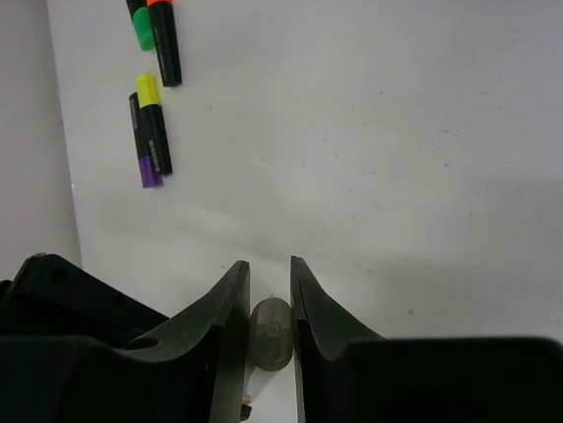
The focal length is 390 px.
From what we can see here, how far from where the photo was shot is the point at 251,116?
0.31 metres

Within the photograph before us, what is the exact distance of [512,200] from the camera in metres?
0.18

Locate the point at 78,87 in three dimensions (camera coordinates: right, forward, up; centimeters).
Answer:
(-30.1, 57.6, 18.3)

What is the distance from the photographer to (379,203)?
0.775 ft

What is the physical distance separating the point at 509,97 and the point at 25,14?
762 mm

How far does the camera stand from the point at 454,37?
189 millimetres

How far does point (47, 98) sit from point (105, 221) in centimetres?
27.4

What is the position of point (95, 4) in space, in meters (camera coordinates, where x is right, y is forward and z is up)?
(-0.233, 0.486, 0.259)

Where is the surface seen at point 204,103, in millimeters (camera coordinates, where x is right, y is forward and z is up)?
(-69, 351, 97)

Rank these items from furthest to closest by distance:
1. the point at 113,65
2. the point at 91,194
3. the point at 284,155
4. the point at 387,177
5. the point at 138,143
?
the point at 91,194, the point at 113,65, the point at 138,143, the point at 284,155, the point at 387,177

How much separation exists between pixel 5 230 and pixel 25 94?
23.4 centimetres

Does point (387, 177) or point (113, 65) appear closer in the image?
point (387, 177)

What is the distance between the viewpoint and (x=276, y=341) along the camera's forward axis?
11.7cm

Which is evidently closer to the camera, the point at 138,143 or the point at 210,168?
the point at 210,168

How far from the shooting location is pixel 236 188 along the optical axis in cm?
33.7

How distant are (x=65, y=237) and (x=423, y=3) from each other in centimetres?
73.3

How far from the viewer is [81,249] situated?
2.317 feet

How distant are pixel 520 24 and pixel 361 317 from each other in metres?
0.19

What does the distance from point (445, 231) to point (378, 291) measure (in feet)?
0.21

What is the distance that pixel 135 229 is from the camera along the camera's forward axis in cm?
51.1

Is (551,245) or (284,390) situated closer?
(551,245)

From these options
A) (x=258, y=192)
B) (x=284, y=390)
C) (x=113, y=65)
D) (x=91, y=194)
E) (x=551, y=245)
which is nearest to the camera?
(x=551, y=245)

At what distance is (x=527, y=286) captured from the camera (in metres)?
0.18
